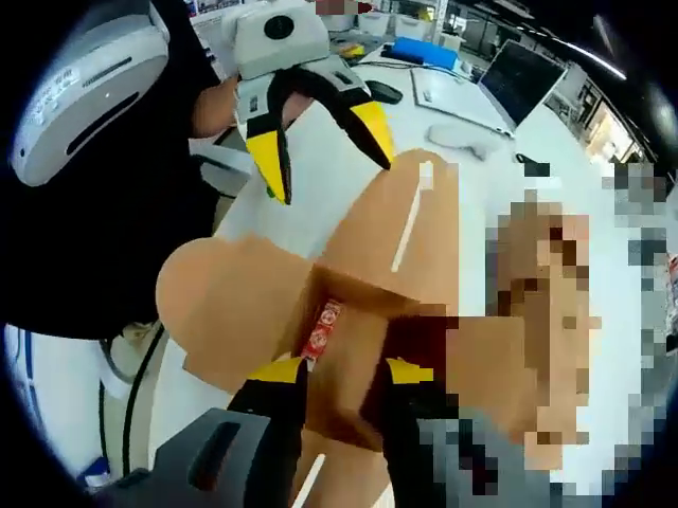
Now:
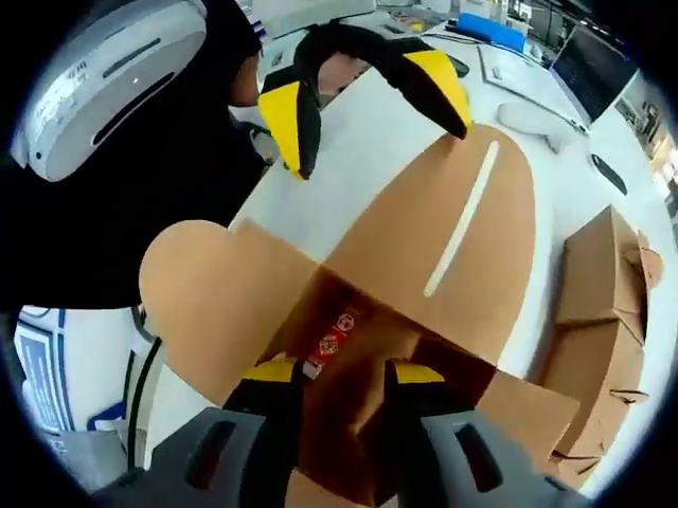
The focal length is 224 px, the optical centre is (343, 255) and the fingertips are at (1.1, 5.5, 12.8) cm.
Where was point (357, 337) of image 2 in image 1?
[340, 327]
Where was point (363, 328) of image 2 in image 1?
[344, 319]
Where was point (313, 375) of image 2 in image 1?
[311, 368]
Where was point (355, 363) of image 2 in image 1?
[345, 350]
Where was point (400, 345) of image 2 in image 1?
[376, 330]
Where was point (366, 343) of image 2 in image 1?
[348, 332]
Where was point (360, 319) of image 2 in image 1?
[340, 312]
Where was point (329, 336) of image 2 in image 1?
[317, 330]
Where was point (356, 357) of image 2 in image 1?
[344, 344]
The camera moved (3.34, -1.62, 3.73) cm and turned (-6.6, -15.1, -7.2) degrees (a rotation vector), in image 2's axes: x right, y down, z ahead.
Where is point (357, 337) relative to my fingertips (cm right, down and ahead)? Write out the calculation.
Same point in image 1: (340, 327)
Lens distortion: small
Corrected for the turn = (340, 327) rotated by (6.6, 15.1, 7.2) degrees = (392, 304)
Disparity in x = 392 - 357 = 35 px
Pixels from centre = 392 - 343 = 49 px
Depth = (focal length * move right - pixels from centre * move ahead) / disparity = (224 * 3.34 - 49 * 3.73) / 35 = (748.16 - 182.77) / 35 = 565.39 / 35 = 16.2 cm
Right of the camera: about 1.0 cm
Down from the camera: about 6.2 cm
From the fingertips = (right, down, depth) - fingertips = (1.0, 6.2, 16.2) - (1.1, 5.5, 12.8) = (-0.1, 0.7, 3.4) cm
Between the fingers? no
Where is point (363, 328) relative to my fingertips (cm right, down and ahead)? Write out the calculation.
Same point in image 1: (344, 319)
Lens distortion: small
Corrected for the turn = (344, 319) rotated by (6.6, 15.1, 7.2) degrees = (397, 297)
Disparity in x = 397 - 363 = 34 px
Pixels from centre = 397 - 343 = 54 px
Depth = (focal length * move right - pixels from centre * move ahead) / disparity = (224 * 3.34 - 54 * 3.73) / 34 = (748.16 - 201.42) / 34 = 546.74 / 34 = 16.1 cm
Right of the camera: about 1.5 cm
Down from the camera: about 5.5 cm
From the fingertips = (right, down, depth) - fingertips = (1.5, 5.5, 16.1) - (1.1, 5.5, 12.8) = (0.4, 0.0, 3.3) cm
Between the fingers? no
